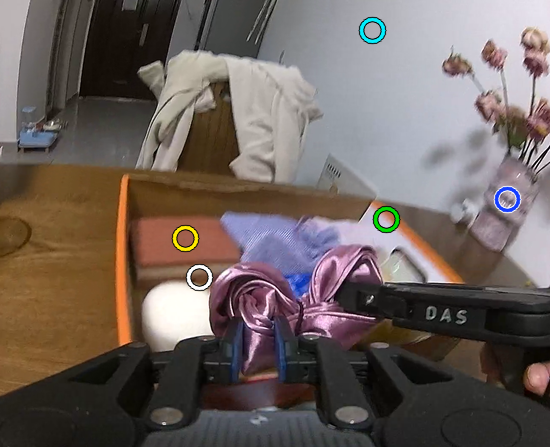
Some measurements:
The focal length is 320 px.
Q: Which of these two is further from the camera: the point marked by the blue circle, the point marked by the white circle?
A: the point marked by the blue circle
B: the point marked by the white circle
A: A
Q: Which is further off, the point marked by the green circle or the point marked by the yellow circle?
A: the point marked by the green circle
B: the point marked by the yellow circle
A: A
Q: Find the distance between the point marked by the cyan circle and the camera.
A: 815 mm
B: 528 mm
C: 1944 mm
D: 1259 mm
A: D
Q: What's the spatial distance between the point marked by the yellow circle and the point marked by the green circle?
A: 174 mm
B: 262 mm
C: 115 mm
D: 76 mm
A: B
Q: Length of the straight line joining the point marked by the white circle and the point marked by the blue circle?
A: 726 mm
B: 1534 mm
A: A
